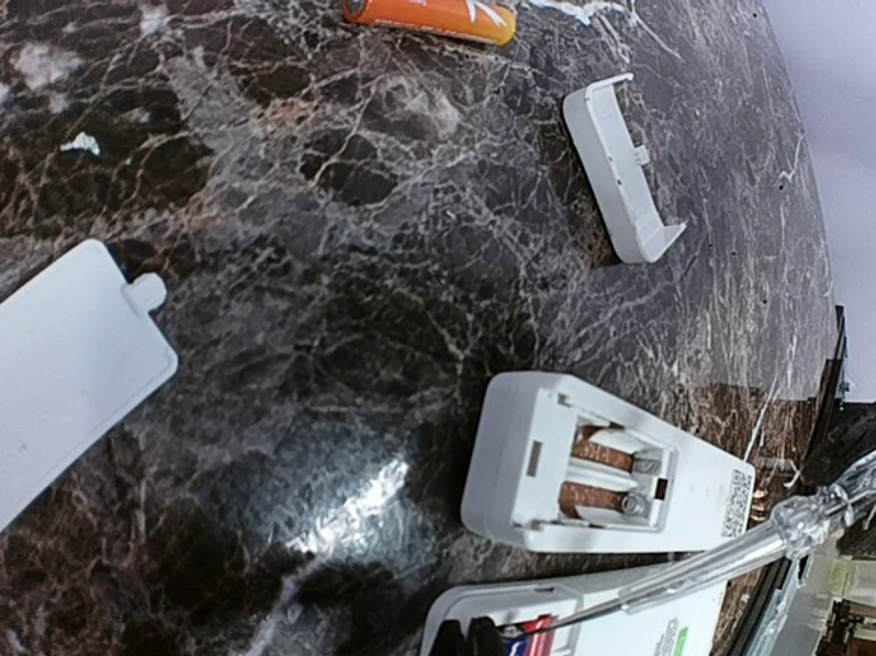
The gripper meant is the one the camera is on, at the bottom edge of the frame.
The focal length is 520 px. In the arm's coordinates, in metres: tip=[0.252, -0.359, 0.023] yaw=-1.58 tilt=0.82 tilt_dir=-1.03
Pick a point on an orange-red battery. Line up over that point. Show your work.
Orange-red battery: at (463, 18)
Going straight down, the gripper lands at: (425, 616)
Gap right in the picture ≈ 0.005 m
Gap up in the picture ≈ 0.129 m
Picture right, in the arm's axes = (cos(yaw), sin(yaw)) = (cos(-1.58), sin(-1.58)) = (-0.009, -1.000)
Picture up, in the arm's axes = (-sin(yaw), cos(yaw)) = (1.000, -0.009)
Move = gap right × picture right + gap up × picture up = 0.005 × (-0.009, -1.000) + 0.129 × (1.000, -0.009) = (0.129, -0.006) m
Target = tip + move = (0.252, -0.359) + (0.129, -0.006) = (0.381, -0.365) m
Distance to move = √(0.129² + (-0.006)²) = 0.129 m
Already lined up (within 0.02 m)? 0.129 ≥ 0.02, so no
